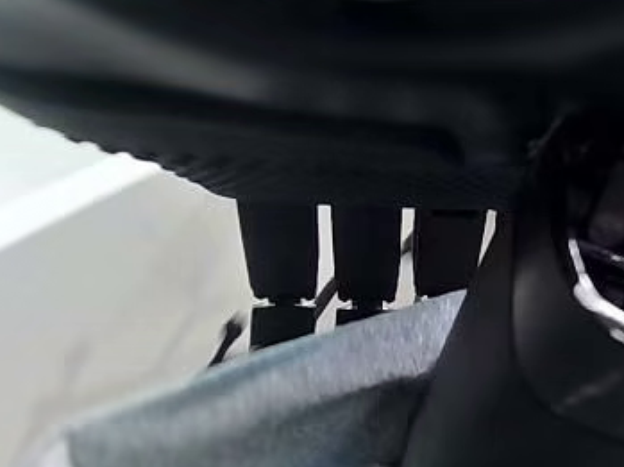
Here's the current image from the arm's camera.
- For this image, determine the depth of the surface at column 524, row 253.
- 2.4 inches
- For this image, determine the depth of the surface at column 292, row 65.
- 2.3 inches
- For this image, determine the depth of the surface at column 288, row 217.
- 4.7 inches
- For this image, determine the depth of the surface at column 430, row 126.
- 2.4 inches
